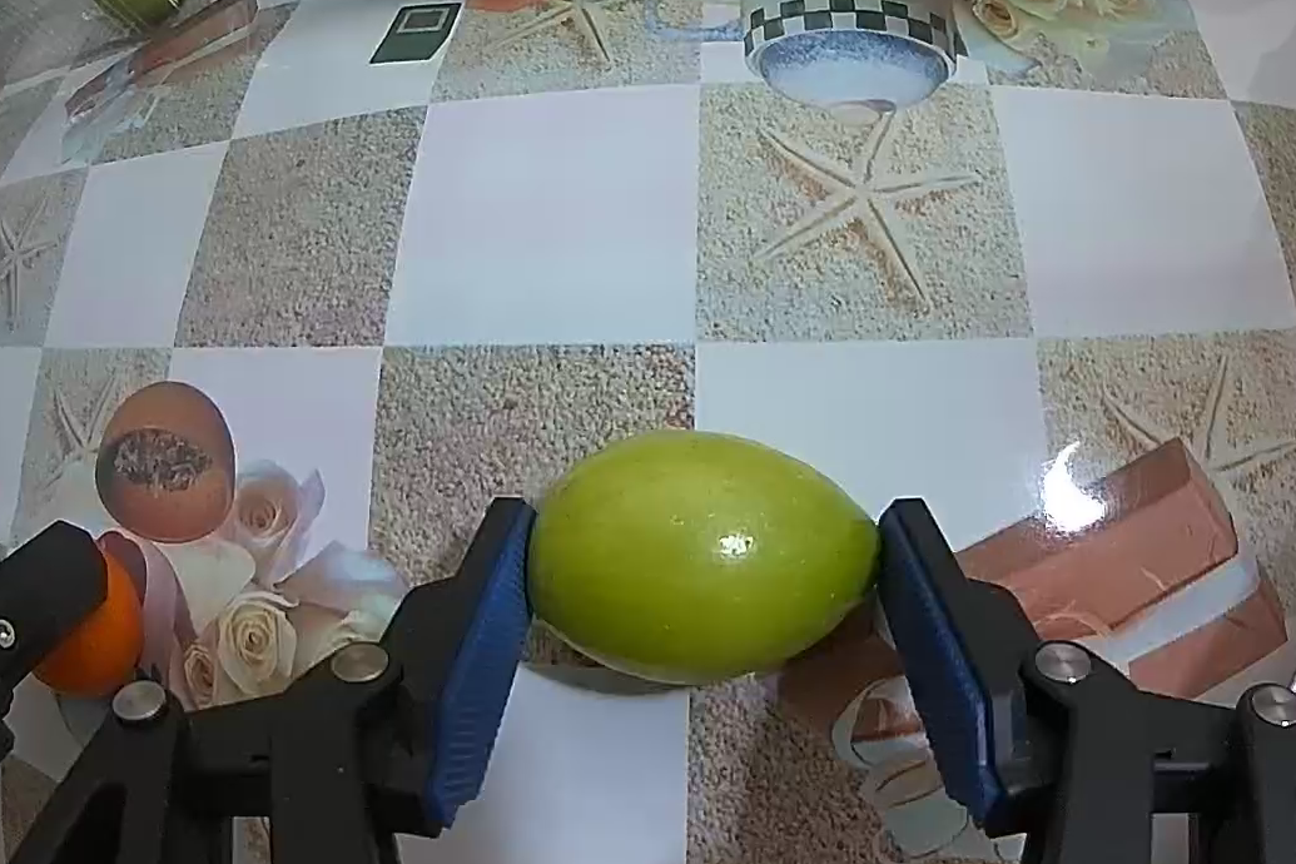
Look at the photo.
Q1. Sweeping your eyes across this photo in one direction, from which side, right or left, should you start so that the green fruit at (688, 556) is seen before the orange at (95, 659)?
A1. Right

Q2. Told to pick the object farther right in the photo, which should the robot choose: the green fruit at (688, 556) or the orange at (95, 659)?
A2. The green fruit

